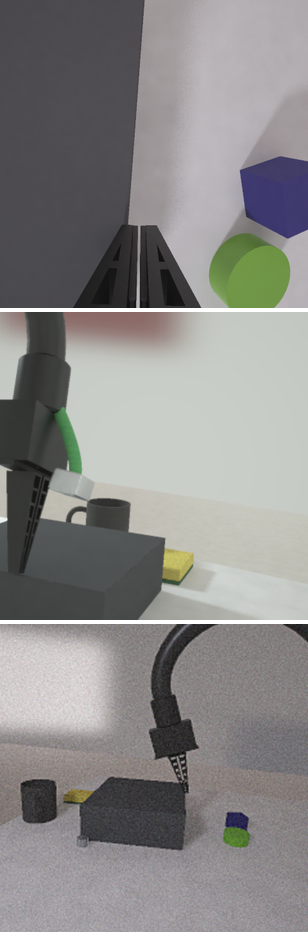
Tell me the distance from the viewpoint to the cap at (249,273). Somewhere near 0.194 m.
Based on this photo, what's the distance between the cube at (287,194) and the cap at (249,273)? Around 0.065 m, point to point.
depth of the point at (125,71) Looks like 0.083 m.
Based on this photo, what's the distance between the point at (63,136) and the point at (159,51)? About 0.112 m apart.
